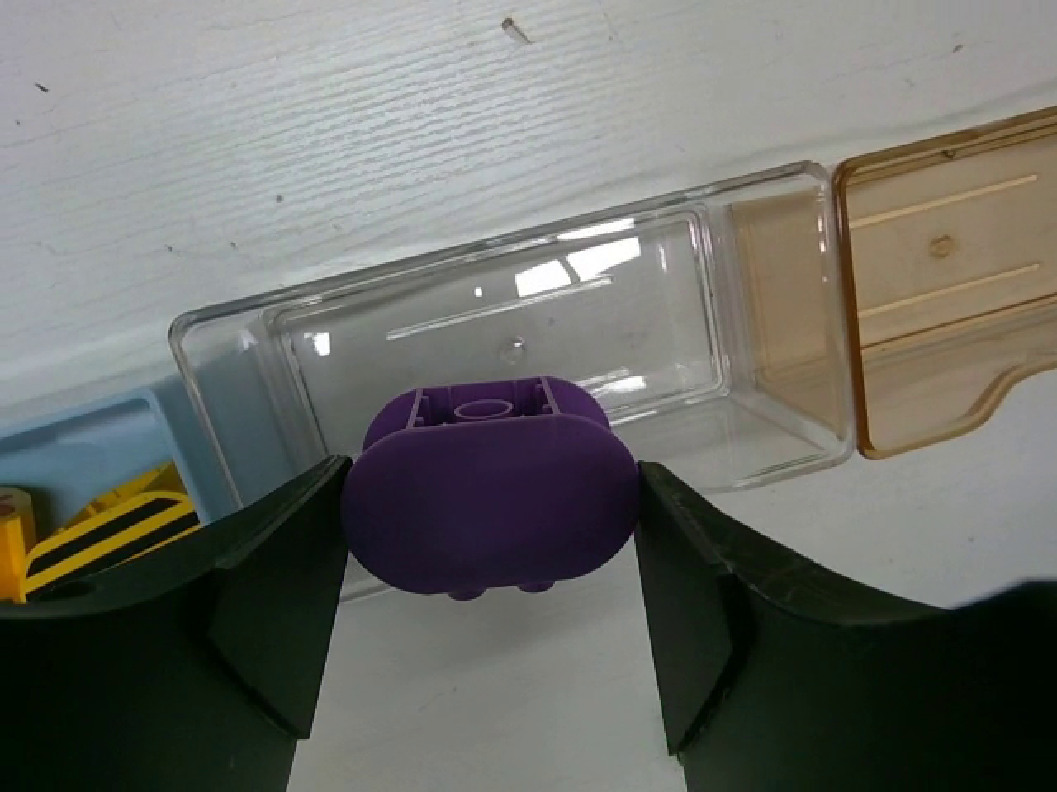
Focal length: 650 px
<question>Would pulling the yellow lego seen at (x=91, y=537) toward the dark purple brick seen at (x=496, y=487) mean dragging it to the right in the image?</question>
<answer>yes</answer>
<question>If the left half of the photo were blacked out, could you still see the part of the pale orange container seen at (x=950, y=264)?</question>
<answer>yes</answer>
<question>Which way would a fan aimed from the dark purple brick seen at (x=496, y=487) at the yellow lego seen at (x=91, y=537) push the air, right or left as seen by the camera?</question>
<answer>left</answer>
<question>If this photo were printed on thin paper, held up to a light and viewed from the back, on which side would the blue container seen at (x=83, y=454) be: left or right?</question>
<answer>right</answer>
